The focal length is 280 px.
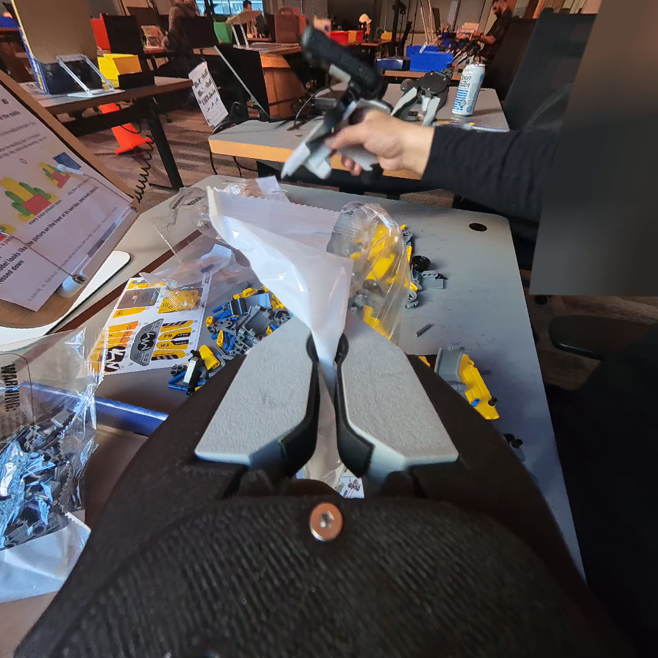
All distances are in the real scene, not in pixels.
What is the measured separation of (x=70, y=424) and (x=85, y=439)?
0.058 feet

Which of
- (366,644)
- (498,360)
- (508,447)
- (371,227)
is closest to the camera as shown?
(366,644)

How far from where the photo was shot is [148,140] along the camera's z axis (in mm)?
2885

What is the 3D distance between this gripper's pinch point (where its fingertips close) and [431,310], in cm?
28.9

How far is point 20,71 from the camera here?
12.767 ft

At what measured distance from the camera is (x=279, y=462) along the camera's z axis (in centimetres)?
6.9

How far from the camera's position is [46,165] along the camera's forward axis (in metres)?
0.362

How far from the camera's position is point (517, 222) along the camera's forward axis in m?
0.923

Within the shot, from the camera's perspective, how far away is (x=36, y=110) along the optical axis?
386 mm

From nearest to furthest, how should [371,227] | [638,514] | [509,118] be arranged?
[371,227]
[638,514]
[509,118]

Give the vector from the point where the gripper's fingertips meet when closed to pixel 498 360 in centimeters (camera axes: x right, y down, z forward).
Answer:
(20.9, 5.4, 18.8)

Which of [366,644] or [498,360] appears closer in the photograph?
[366,644]

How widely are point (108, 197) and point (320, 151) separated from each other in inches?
13.10

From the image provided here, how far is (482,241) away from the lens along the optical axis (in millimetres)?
532

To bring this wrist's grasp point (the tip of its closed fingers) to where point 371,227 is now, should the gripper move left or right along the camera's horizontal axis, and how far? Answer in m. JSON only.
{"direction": "right", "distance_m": 0.022}

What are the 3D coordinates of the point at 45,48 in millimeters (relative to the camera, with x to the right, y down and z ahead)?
(-1259, -1246, 1225)

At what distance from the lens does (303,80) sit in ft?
10.196

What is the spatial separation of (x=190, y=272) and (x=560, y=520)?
0.540 metres

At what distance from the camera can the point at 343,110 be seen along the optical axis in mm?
388

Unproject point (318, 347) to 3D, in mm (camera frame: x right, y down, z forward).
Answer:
(-4, 7, 98)

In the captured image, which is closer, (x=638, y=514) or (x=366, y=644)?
(x=366, y=644)

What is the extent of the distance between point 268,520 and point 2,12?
807.5cm

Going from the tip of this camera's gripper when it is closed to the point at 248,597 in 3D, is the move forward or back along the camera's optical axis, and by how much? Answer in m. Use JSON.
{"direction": "back", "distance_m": 0.111}

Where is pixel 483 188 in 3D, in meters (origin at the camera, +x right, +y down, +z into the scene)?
(0.226, -0.206, 0.405)

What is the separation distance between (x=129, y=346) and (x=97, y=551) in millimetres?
368

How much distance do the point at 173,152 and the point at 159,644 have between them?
3.928 meters

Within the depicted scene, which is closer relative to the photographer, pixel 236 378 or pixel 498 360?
pixel 236 378
